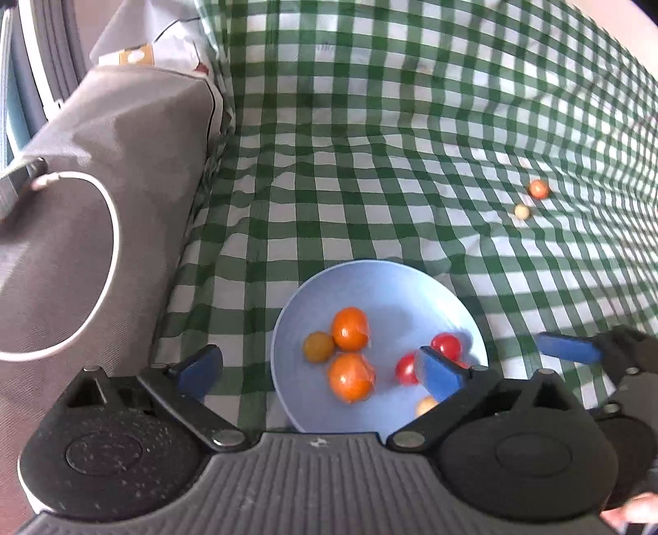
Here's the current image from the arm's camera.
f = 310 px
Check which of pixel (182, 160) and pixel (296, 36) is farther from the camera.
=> pixel (296, 36)
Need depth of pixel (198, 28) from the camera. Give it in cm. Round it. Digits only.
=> 33
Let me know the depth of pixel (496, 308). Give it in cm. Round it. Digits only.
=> 31
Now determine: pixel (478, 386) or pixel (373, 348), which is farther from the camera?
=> pixel (373, 348)
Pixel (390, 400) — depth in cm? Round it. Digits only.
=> 24
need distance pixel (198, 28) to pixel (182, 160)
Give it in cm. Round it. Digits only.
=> 27
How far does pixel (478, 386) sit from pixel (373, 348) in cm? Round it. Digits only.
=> 19
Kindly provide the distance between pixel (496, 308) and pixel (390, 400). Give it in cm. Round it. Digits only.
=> 17
